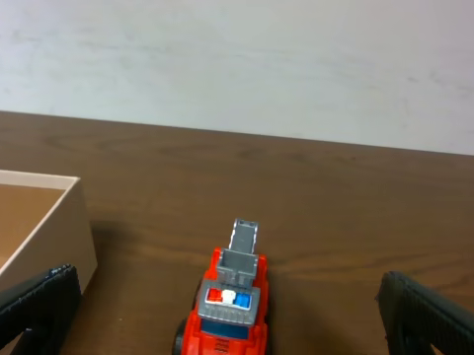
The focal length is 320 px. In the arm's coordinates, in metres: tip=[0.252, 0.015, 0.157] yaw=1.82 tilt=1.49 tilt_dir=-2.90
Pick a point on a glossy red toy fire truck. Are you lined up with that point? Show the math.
Glossy red toy fire truck: pixel (223, 328)
Spot straight below the gripper: below the picture
Offset right in the picture ≈ -0.001 m
Offset up in the picture ≈ 0.068 m
Picture right, in the arm's axes = (cos(yaw), sin(yaw)) = (cos(1.82), sin(1.82)) = (-0.247, 0.969)
Picture up, in the arm's axes = (-sin(yaw), cos(yaw)) = (-0.969, -0.247)
Move = offset right × picture right + offset up × picture up = -0.001 × (-0.247, 0.969) + 0.068 × (-0.969, -0.247) = (-0.066, -0.018) m
New position = tip + move = (0.252, 0.015) + (-0.066, -0.018) = (0.186, -0.003) m
Length of the move = √((-0.066)² + (-0.018)²) = 0.068 m
Lined up (within 0.02 m)? 0.068 ≥ 0.02, so no
